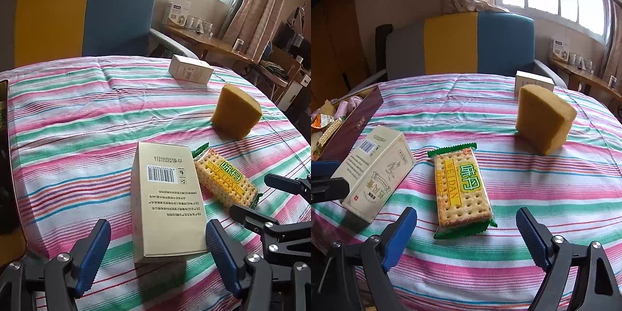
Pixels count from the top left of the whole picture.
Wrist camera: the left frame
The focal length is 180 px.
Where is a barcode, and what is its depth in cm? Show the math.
Pixel: (162, 174)
Opposite edges: (147, 172), (175, 175)
Span in the image = √((175 - 147)² + (175 - 172)²) = 28 px
True span ≈ 2.3 cm
Depth = focal length · true span / span in the image = 180 · 2.3 / 28 = 14.8 cm
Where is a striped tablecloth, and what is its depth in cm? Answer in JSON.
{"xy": [68, 145], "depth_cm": 20.5}
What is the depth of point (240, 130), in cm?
28.4
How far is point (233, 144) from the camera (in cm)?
28.8
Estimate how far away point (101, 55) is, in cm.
78.2
